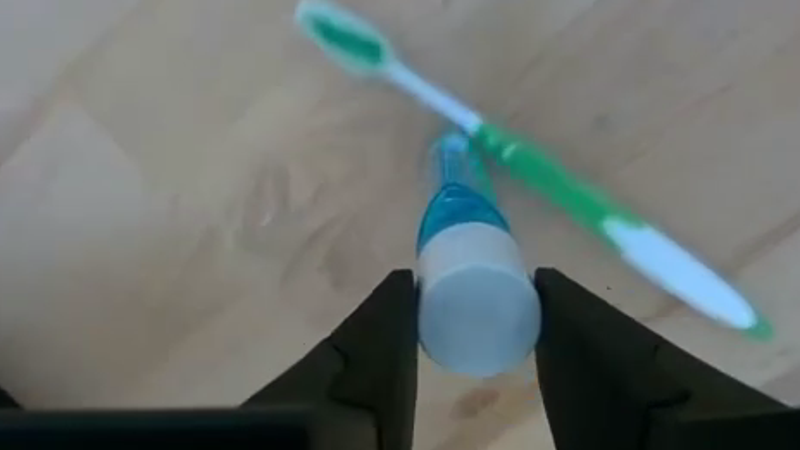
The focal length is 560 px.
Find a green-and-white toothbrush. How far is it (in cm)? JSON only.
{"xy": [554, 187], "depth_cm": 17.4}
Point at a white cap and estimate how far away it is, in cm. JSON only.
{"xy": [469, 264], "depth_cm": 9.2}
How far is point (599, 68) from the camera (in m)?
0.17
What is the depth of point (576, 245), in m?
0.18
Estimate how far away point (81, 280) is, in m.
0.20
